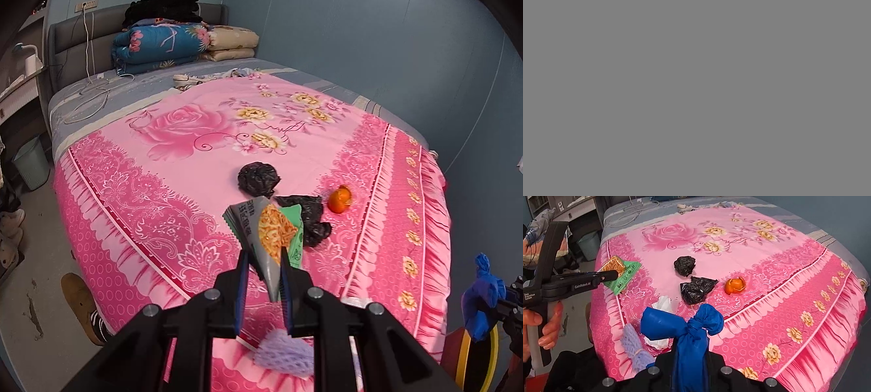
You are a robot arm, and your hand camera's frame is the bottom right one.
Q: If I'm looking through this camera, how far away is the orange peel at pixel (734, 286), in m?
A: around 0.402 metres
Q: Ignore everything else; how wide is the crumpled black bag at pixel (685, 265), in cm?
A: around 6.3 centimetres
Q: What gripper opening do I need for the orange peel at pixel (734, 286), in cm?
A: around 4.4 centimetres
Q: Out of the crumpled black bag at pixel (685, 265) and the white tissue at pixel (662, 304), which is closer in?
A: the white tissue
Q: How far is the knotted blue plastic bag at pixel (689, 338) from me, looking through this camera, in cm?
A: around 11.5 centimetres
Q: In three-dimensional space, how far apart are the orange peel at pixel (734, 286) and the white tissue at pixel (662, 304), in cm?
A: around 20.4 centimetres
